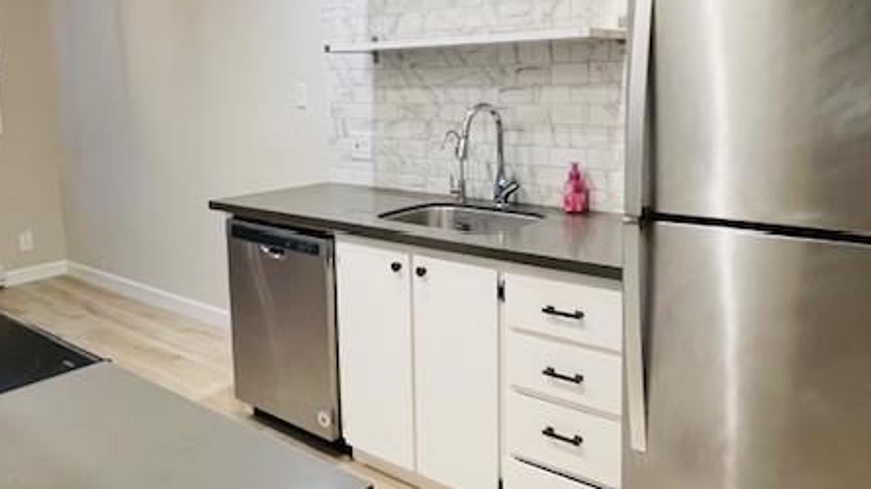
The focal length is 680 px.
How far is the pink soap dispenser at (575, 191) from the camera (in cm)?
245.1
